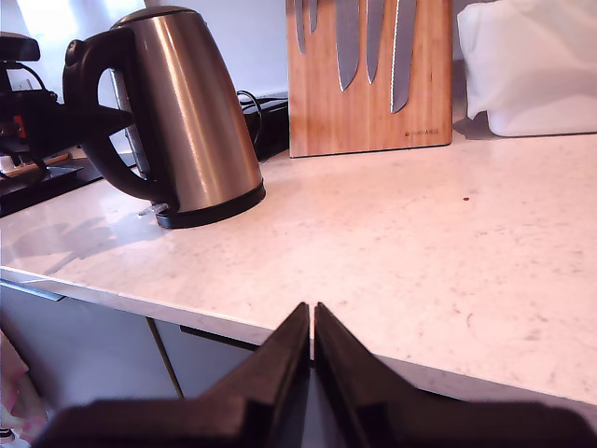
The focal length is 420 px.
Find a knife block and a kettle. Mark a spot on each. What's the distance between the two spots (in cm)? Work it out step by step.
Knife block: at (332, 120), depth ≈ 72.2 cm
Kettle: at (187, 134), depth ≈ 48.9 cm
Difference in the image plane ≈ 19.6 cm
Depth difference = 72.2 − 48.9 = 23.3 cm
Total distance = √(difference in the image plane² + depth difference²) = √(19.6² + 23.3²) = 30.4 cm
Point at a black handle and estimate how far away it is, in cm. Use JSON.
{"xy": [110, 49], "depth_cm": 44.1}
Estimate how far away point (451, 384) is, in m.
0.225
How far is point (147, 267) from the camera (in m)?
0.436
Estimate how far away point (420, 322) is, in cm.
26.1
